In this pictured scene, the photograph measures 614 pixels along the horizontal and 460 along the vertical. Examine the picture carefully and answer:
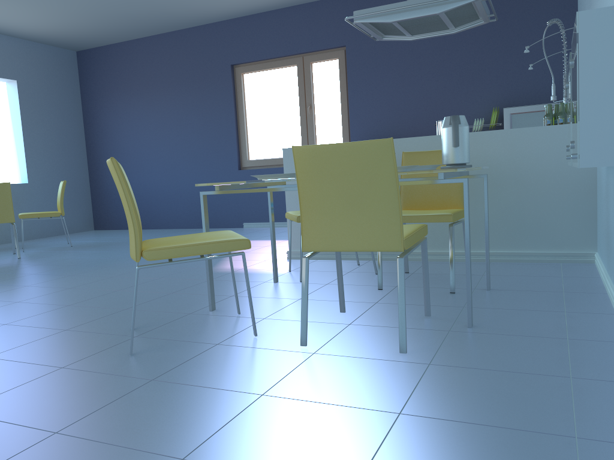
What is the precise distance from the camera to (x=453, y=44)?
531 centimetres

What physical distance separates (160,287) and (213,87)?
158 inches

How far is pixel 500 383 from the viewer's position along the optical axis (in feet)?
4.78

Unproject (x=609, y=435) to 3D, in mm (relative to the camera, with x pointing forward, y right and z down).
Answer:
(1150, 654, 444)

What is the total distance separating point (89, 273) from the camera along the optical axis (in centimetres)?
377

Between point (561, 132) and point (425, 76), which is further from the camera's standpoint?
point (425, 76)

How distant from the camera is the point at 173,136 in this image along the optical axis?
6858 millimetres

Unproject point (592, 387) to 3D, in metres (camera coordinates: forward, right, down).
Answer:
(1.39, 0.75, 0.41)

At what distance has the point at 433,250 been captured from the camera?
3.42m

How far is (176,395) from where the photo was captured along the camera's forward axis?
4.94 ft

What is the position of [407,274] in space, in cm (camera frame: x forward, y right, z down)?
(304, 57, 26)

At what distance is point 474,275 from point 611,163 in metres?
1.42

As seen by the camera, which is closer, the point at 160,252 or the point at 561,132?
the point at 160,252

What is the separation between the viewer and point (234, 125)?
646 cm

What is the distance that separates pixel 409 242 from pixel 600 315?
84 cm

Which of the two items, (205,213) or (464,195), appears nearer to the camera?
(464,195)

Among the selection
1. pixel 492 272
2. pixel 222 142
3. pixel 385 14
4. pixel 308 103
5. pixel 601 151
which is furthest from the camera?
pixel 222 142

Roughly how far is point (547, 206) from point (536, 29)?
2663 millimetres

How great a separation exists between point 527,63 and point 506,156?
2.37 metres

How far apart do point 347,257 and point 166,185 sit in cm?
403

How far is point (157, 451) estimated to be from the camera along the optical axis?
119 centimetres

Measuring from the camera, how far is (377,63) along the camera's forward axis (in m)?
5.64

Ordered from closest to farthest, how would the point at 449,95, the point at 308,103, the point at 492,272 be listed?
the point at 492,272 < the point at 449,95 < the point at 308,103
